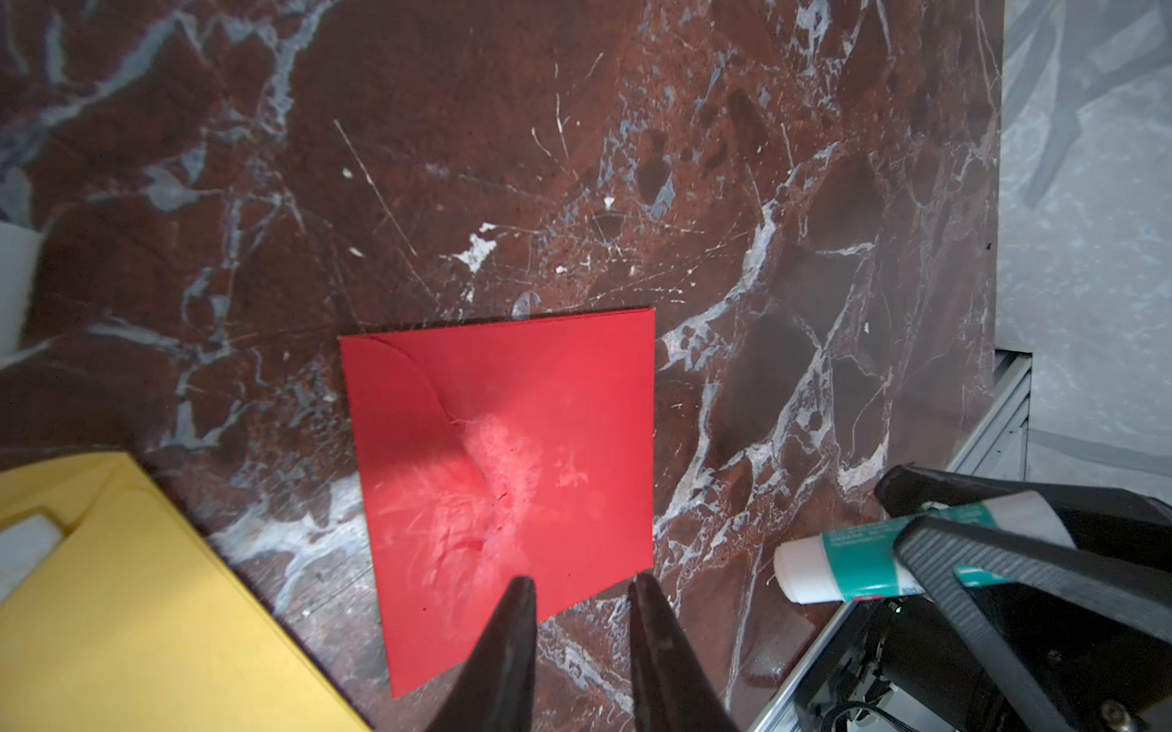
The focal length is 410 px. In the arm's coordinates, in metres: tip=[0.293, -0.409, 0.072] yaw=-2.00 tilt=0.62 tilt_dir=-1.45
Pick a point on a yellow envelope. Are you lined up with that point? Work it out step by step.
Yellow envelope: at (140, 642)
Where the gripper would land if it went straight down: (498, 496)
Gap right in the picture ≈ -0.091 m
Gap up in the picture ≈ -0.013 m
Picture right, in the arm's axes = (cos(yaw), sin(yaw)) = (cos(-2.00), sin(-2.00)) = (-0.416, -0.909)
Picture up, in the arm's axes = (-sin(yaw), cos(yaw)) = (0.909, -0.416)
Move = gap right × picture right + gap up × picture up = -0.091 × (-0.416, -0.909) + (-0.013) × (0.909, -0.416) = (0.026, 0.088) m
Goal = tip + move = (0.293, -0.409) + (0.026, 0.088) = (0.319, -0.321) m
Length of the move = √(0.026² + 0.088²) = 0.092 m
Lined up (within 0.02 m)? 0.092 ≥ 0.02, so no
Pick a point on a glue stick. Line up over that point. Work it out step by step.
Glue stick: at (840, 565)
Where the gripper would land if it went straight down: (498, 496)
Gap right in the picture ≈ 0.107 m
Gap up in the picture ≈ -0.027 m
Picture right, in the arm's axes = (cos(yaw), sin(yaw)) = (cos(-2.00), sin(-2.00)) = (-0.416, -0.909)
Picture up, in the arm's axes = (-sin(yaw), cos(yaw)) = (0.909, -0.416)
Move = gap right × picture right + gap up × picture up = 0.107 × (-0.416, -0.909) + (-0.027) × (0.909, -0.416) = (-0.069, -0.086) m
Goal = tip + move = (0.293, -0.409) + (-0.069, -0.086) = (0.224, -0.495) m
Length of the move = √((-0.069)² + (-0.086)²) = 0.110 m
Lined up already (within 0.02 m)? 0.110 ≥ 0.02, so no
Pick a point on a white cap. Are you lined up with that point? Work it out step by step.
White cap: at (807, 583)
Where the gripper would land if it went straight down: (498, 496)
Gap right in the picture ≈ 0.102 m
Gap up in the picture ≈ -0.037 m
Picture right, in the arm's axes = (cos(yaw), sin(yaw)) = (cos(-2.00), sin(-2.00)) = (-0.416, -0.909)
Picture up, in the arm's axes = (-sin(yaw), cos(yaw)) = (0.909, -0.416)
Move = gap right × picture right + gap up × picture up = 0.102 × (-0.416, -0.909) + (-0.037) × (0.909, -0.416) = (-0.076, -0.077) m
Goal = tip + move = (0.293, -0.409) + (-0.076, -0.077) = (0.217, -0.486) m
Length of the move = √((-0.076)² + (-0.077)²) = 0.108 m
Lined up (within 0.02 m)? 0.108 ≥ 0.02, so no
